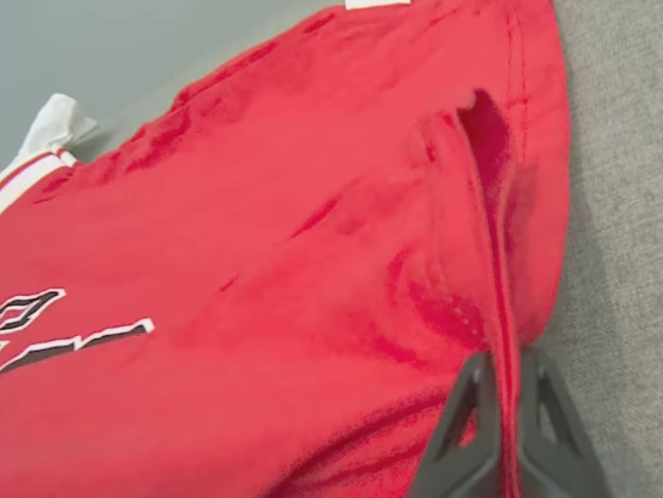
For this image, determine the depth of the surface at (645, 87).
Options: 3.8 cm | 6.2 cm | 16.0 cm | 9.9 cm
16.0 cm

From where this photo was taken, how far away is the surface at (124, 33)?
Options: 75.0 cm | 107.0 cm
75.0 cm

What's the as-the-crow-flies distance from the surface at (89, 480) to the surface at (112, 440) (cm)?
1.2 cm

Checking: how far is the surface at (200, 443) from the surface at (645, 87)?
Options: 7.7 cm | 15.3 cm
15.3 cm

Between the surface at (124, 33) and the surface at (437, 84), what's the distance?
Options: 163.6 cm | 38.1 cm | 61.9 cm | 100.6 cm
61.9 cm

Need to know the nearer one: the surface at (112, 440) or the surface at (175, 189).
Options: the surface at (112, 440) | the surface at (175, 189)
the surface at (112, 440)

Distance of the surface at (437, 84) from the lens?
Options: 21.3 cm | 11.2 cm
21.3 cm

